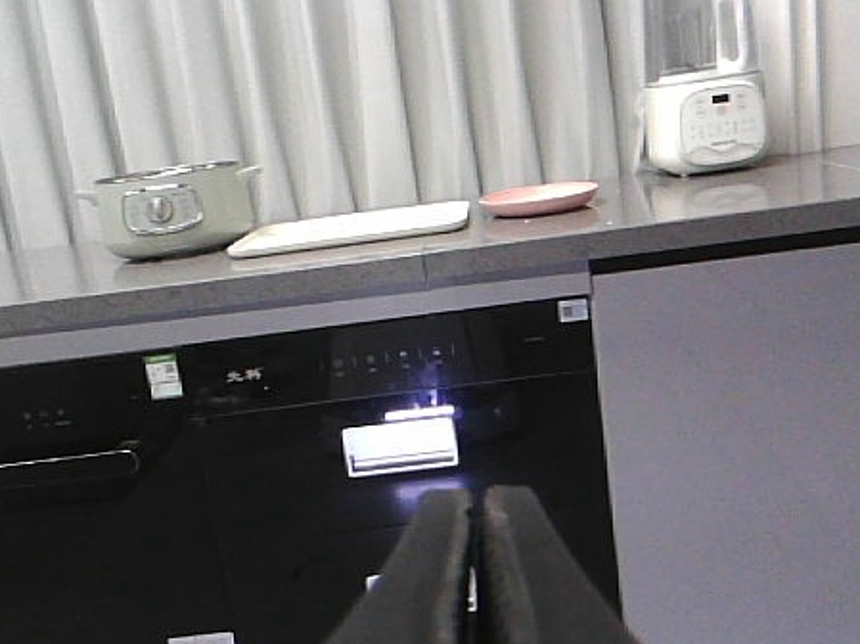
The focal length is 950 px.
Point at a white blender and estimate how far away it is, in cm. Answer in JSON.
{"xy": [705, 125], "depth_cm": 167.8}
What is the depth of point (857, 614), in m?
1.455
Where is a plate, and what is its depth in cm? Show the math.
Pixel: (558, 196)
Edge pixels: (486, 206), (594, 192)
Size in the image = √((594 - 486)² + (206 - 192)²) = 109 px
Actual size ≈ 17.4 cm
Depth = focal length × actual size / size in the image = 950 × 17.4 / 109 = 151.7 cm
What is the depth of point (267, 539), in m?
1.433
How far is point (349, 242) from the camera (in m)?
1.474
